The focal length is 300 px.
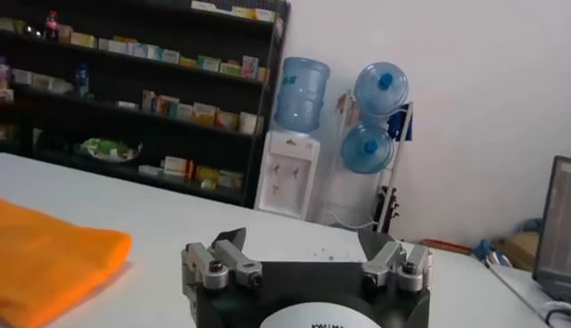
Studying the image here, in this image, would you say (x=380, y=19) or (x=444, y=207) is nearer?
(x=380, y=19)

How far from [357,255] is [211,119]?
4.919 ft

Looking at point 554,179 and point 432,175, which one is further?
point 432,175

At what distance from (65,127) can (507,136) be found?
2900 mm

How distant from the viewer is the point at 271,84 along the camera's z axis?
71.32 inches

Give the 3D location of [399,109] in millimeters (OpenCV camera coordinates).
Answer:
(555, -292, 1485)

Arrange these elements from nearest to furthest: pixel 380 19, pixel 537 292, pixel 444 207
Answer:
pixel 537 292 < pixel 380 19 < pixel 444 207

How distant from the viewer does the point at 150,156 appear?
2.011 meters

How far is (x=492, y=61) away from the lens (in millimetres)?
1719

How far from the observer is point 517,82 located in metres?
1.732

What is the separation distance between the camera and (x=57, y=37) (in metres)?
1.743

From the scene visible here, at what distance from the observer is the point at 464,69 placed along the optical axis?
1.741m

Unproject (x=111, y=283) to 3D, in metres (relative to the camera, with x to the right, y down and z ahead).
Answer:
(-0.221, 0.145, 0.365)

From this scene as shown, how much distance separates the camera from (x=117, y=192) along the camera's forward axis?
641 mm

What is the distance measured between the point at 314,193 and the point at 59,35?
1833 mm

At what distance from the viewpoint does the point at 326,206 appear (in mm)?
1955

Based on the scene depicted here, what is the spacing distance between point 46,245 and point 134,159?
1.774m

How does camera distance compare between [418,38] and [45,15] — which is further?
[45,15]

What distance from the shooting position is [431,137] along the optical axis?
1836 mm

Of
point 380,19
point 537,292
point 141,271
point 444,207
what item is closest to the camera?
point 141,271

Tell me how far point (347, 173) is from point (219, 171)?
2.728 ft

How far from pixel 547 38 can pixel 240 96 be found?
5.955 feet

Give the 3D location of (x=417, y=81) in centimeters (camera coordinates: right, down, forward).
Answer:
(77.9, -51.7, 177.5)
